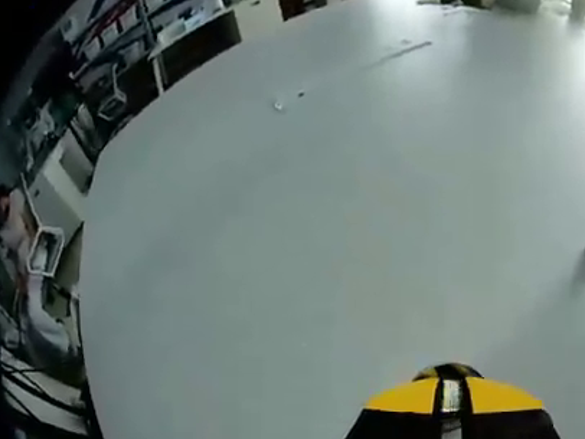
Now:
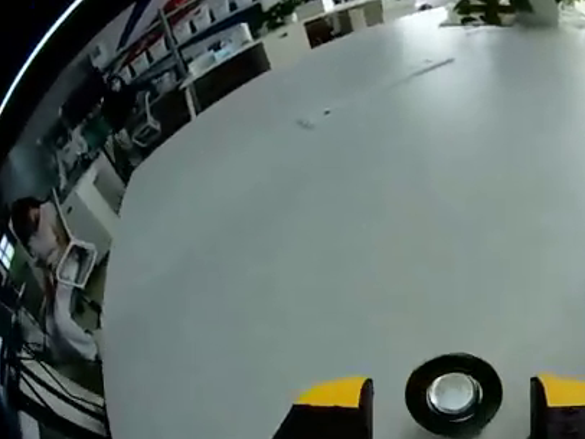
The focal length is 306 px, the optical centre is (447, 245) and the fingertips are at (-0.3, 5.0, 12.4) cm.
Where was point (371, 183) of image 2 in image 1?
[346, 174]
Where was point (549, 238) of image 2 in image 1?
[518, 237]
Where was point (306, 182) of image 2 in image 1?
[281, 170]
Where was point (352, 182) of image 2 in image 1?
[327, 171]
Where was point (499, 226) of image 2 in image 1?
[470, 224]
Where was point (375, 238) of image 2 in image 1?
[349, 232]
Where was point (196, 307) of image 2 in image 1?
[171, 301]
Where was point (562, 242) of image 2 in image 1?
[530, 242]
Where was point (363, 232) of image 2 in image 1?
[338, 225]
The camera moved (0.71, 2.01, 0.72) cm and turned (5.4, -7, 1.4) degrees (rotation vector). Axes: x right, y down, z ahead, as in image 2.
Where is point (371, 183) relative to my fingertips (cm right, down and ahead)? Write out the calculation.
In image 1: (346, 174)
Lens distortion: too large to triangulate
Depth by eye ≈ 28.6 cm
Right of the camera ≈ -7.4 cm
Down from the camera ≈ -6.0 cm
Offset = (right, down, depth) - fingertips = (-7.4, -6.0, 28.6) - (-0.3, 5.0, 12.4) = (-7.1, -11.0, 16.2) cm
Would the fingertips close on that exact spot? no
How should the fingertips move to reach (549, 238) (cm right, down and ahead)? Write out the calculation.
In image 1: (518, 237)
Lens distortion: small
With the camera's turn undone = (518, 237) rotated by (-5.4, 7, -1.4) degrees = (559, 264)
Parallax in y = 264 - 238 = 26 px
Pixels from centre = 264 - 245 = 19 px
Depth = (focal length × move down - pixels from centre × move ahead) / parallax = (306 × 2.01 - 19 × 0.72) / 26 = (615.06 - 13.68) / 26 = 601.38 / 26 = 23.1 cm
Right of the camera ≈ 8.0 cm
Down from the camera ≈ -0.6 cm
Offset = (right, down, depth) - fingertips = (8.0, -0.6, 23.1) - (-0.3, 5.0, 12.4) = (8.3, -5.6, 10.7) cm
Would the fingertips close on that exact spot? no
